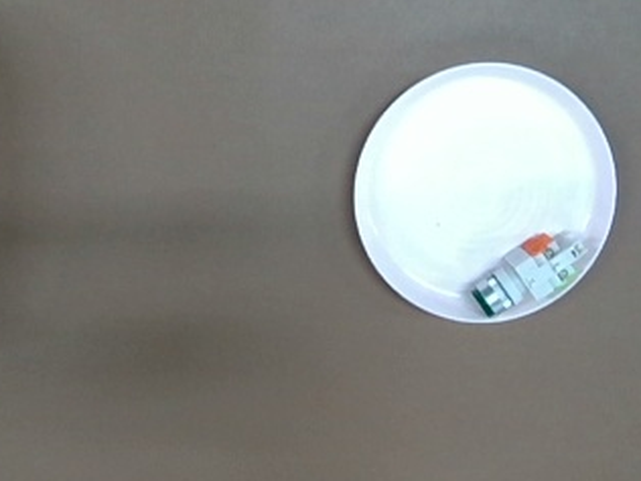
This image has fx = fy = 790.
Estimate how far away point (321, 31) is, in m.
0.562
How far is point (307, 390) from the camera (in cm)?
60.5
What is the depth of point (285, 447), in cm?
61.3
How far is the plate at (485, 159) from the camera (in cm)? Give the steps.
Physical span ≈ 18.9 cm
Opposite edges: (355, 192), (615, 192)
Apparent span = 615 − 355 = 260 px
Distance from the camera = focal length × physical span / apparent span = 790 × 18.9 / 260 = 57.4 cm
